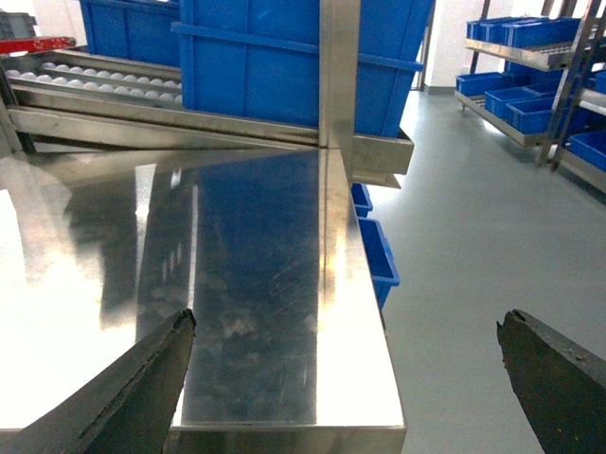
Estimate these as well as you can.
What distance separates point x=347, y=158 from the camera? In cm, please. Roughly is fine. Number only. 73
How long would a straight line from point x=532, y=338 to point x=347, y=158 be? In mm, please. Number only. 667
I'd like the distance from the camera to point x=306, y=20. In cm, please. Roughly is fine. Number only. 69
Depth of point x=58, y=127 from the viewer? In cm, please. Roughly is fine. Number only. 71
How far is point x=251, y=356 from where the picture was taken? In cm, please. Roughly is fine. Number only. 29
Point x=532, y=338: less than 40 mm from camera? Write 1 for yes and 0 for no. 0
